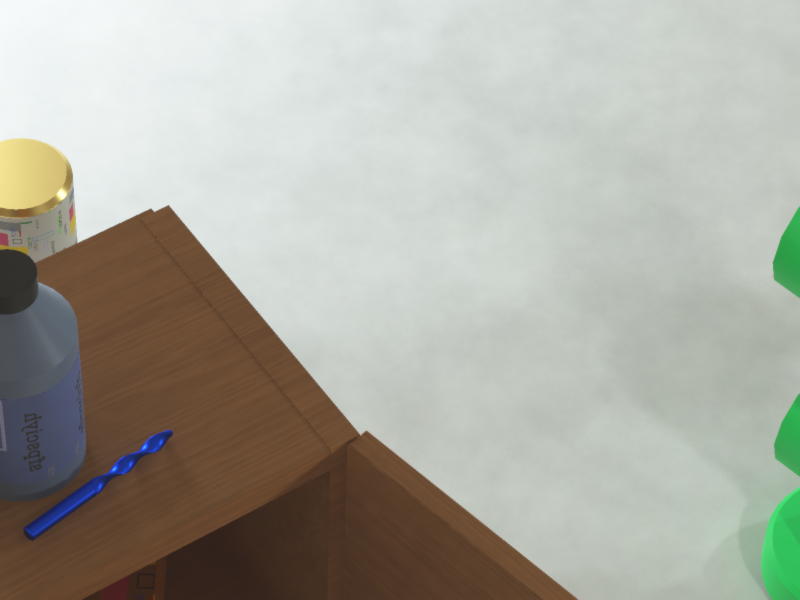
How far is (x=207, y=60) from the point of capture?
2.452 metres

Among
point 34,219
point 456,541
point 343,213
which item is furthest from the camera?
point 343,213

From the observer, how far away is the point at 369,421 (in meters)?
2.234

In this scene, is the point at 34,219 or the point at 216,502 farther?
the point at 34,219

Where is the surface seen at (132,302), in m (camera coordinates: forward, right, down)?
(1.711, -0.141, 0.001)

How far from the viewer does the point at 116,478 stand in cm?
163.6

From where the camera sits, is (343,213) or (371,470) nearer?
(371,470)

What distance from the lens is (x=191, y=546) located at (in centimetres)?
187.5

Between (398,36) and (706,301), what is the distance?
0.340 metres

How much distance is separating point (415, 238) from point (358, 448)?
701mm

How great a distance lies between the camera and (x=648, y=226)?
2.357m

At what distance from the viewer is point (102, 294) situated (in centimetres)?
171.3

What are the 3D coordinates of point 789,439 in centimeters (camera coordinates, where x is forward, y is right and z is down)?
(204.5, 24.6, 8.8)

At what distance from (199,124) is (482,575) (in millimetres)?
849

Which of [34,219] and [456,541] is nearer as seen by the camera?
[456,541]

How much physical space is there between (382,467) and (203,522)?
96mm

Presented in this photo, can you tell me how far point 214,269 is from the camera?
172.6 cm

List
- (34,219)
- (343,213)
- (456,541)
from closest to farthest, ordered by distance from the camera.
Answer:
(456,541) < (34,219) < (343,213)

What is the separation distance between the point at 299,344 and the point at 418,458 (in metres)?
0.129

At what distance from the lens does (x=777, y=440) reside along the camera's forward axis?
6.736 feet

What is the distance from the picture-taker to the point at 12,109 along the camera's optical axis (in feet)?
7.916

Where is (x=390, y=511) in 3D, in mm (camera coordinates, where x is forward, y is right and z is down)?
(1661, -5, 109)

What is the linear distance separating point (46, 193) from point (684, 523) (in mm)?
489
